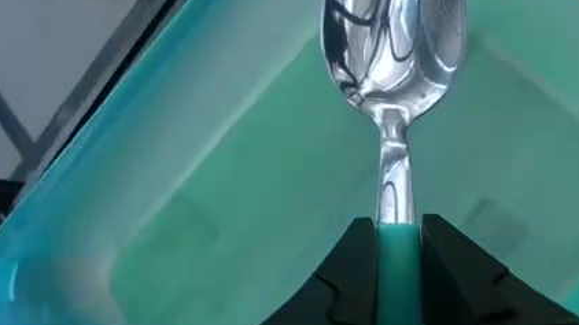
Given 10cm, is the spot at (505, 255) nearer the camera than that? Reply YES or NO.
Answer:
NO
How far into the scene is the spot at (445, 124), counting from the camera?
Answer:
roughly 19.2cm
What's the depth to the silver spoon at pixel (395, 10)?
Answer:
roughly 10.5cm
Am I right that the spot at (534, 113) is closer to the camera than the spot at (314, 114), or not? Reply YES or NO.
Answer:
YES
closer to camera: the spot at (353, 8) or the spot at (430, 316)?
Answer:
the spot at (430, 316)
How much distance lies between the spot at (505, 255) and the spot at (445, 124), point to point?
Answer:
roughly 6.2cm
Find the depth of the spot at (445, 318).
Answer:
roughly 6.9cm
